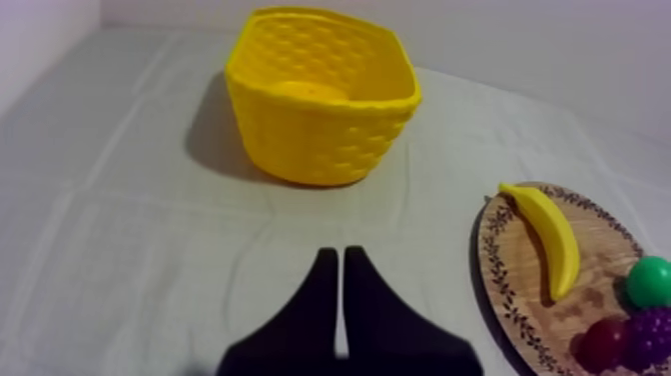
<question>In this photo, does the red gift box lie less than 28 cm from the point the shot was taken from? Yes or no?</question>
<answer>I can't answer that: there isn't a red gift box in the photo.</answer>
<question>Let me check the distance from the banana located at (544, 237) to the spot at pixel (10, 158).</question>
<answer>64.6 cm</answer>
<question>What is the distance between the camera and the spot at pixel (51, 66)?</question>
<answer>49.2 cm</answer>
